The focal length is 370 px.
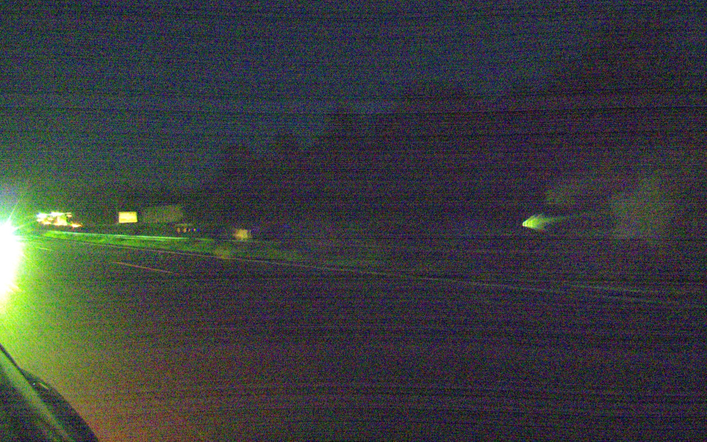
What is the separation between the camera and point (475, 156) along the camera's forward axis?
3484 cm

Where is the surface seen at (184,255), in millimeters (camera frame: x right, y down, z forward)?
(-8279, 1770, 18596)

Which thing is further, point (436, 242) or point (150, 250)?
point (150, 250)

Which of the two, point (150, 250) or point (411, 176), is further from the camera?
point (411, 176)

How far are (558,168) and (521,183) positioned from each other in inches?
124

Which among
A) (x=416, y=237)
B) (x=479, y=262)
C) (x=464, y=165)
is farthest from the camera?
(x=464, y=165)

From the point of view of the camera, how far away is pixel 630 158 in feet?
89.4

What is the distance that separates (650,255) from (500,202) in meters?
25.2

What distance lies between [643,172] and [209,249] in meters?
31.1

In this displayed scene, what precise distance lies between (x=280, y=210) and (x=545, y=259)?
48.4m

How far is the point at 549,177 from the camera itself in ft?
99.2

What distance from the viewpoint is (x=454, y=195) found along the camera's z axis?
36279mm

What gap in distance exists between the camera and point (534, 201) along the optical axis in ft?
105

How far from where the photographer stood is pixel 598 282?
8.59 meters

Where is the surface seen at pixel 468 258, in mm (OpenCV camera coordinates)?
(3738, 1163, 11422)

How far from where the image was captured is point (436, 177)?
123 ft

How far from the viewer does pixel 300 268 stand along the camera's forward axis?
12.7 meters

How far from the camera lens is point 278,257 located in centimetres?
1671

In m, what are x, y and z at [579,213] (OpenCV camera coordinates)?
(18.15, -0.48, 28.80)

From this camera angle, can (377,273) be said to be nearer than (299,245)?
Yes

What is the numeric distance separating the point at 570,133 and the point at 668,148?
6.36 metres

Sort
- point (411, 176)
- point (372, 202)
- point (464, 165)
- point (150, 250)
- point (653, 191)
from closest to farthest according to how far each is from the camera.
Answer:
1. point (150, 250)
2. point (653, 191)
3. point (464, 165)
4. point (411, 176)
5. point (372, 202)

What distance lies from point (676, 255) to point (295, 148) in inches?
2122
